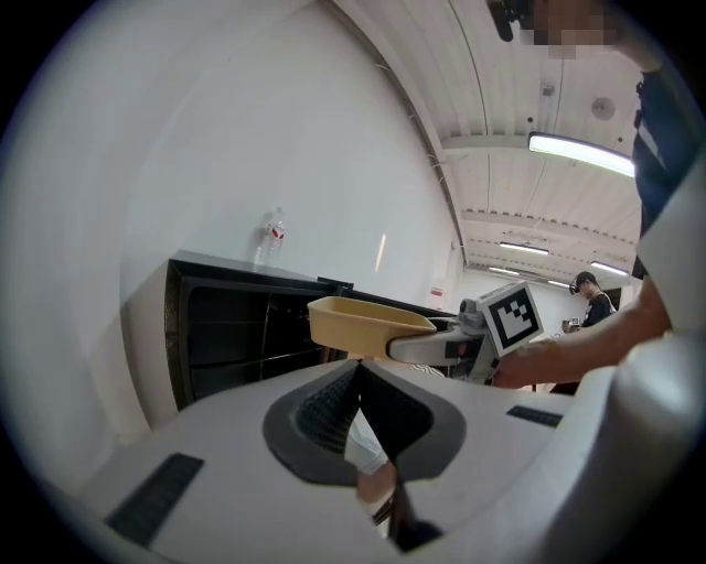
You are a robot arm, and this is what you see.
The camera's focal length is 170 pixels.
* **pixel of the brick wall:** not in this picture
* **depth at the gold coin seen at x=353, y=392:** not visible
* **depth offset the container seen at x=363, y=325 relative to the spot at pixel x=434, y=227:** -203cm
